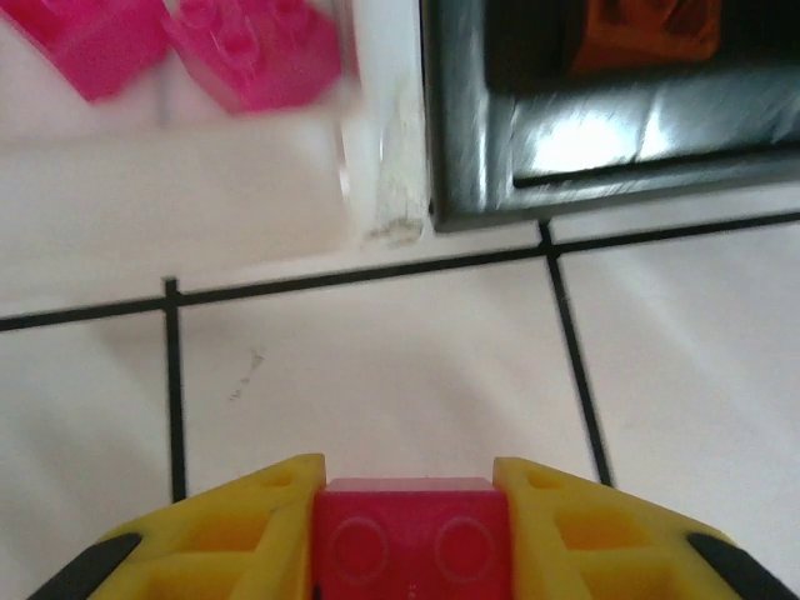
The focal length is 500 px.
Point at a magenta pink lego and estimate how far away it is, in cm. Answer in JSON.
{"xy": [263, 55], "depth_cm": 12.0}
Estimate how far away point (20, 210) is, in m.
0.089
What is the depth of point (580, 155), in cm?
9.8
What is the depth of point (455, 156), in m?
0.092
